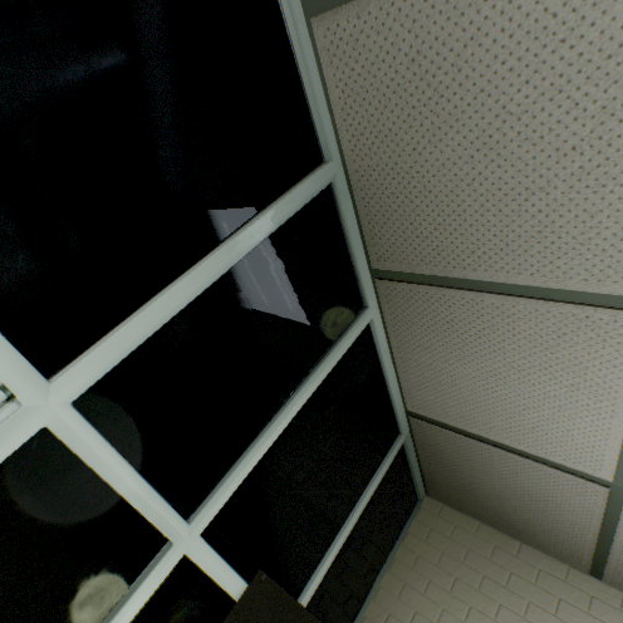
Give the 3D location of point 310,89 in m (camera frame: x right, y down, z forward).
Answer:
(-0.01, -0.75, 1.39)

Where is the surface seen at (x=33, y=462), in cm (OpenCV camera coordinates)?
(-67, 36, 91)

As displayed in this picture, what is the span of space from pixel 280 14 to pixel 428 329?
4.37 feet

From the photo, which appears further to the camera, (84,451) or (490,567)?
(490,567)

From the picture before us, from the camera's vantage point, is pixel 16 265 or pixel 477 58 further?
pixel 477 58

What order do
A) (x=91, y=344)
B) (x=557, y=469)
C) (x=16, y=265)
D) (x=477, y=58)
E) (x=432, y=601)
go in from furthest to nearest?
(x=432, y=601) > (x=557, y=469) > (x=477, y=58) > (x=91, y=344) > (x=16, y=265)

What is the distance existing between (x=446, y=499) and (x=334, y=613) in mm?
1064

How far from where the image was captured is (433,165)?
137cm

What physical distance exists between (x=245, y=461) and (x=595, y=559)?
83.4 inches

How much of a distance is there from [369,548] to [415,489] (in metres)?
0.59

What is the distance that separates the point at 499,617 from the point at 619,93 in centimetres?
266

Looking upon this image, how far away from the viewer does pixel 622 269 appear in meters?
1.25

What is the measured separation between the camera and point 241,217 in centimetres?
128

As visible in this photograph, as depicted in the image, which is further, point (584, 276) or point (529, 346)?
point (529, 346)

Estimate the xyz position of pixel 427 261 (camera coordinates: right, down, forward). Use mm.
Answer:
(451, -194, 1634)

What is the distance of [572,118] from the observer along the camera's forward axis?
1.09 m

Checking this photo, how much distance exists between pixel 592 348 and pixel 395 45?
118 cm

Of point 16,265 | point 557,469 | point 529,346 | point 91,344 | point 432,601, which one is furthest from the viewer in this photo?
point 432,601

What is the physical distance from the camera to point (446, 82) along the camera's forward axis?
1.19 meters

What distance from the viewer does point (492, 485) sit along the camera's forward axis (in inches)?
93.8

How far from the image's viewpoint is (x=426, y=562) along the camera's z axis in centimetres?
267

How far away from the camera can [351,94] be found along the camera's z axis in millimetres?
1375

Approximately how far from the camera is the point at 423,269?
1.67 meters
